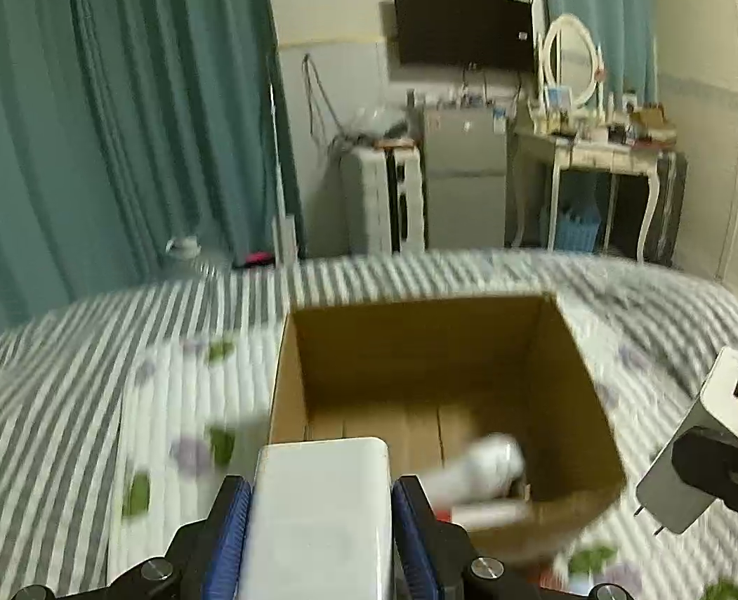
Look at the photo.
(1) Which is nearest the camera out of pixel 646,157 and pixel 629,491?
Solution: Pixel 629,491.
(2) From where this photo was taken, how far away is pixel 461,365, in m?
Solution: Roughly 0.38m.
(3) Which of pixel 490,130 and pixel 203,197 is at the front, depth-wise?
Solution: Pixel 490,130.
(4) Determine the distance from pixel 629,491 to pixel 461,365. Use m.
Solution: Roughly 0.19m.
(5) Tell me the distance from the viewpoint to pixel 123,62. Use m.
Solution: Roughly 1.61m.
